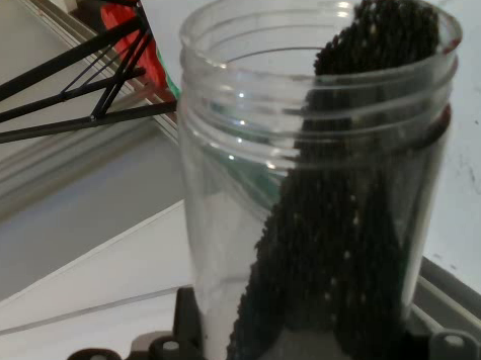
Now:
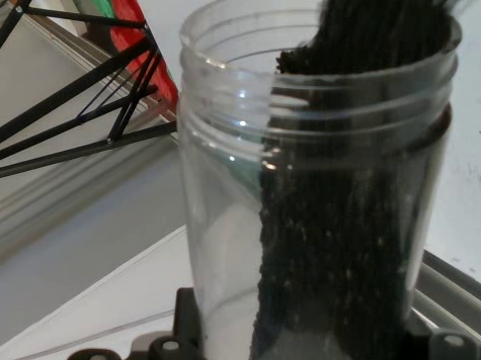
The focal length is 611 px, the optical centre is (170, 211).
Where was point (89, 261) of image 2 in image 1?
[63, 240]
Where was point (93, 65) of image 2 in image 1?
[78, 42]
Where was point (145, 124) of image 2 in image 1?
[130, 106]
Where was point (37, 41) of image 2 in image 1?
[24, 16]
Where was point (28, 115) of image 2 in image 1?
[10, 86]
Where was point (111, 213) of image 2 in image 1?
[89, 194]
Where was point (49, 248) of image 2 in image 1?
[22, 224]
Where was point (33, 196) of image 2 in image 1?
[10, 171]
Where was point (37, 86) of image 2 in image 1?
[21, 61]
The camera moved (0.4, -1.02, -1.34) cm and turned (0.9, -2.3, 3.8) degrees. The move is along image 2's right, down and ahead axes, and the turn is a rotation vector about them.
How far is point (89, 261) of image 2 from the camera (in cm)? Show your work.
In image 1: (63, 240)
Lens distortion: small
With the camera's turn undone = (63, 240) rotated by (-0.9, 2.3, -3.8) degrees = (90, 256)
Shift in y = 256 - 261 = -5 px, too small to triangulate
Depth by eye ≈ 106.9 cm
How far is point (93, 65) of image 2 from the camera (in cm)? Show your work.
In image 1: (78, 42)
Lens distortion: small
With the camera's turn undone = (78, 42) rotated by (-0.9, 2.3, -3.8) degrees = (93, 59)
Shift in y = 59 - 65 = -6 px, too small to triangulate
Depth by eye ≈ 167.0 cm
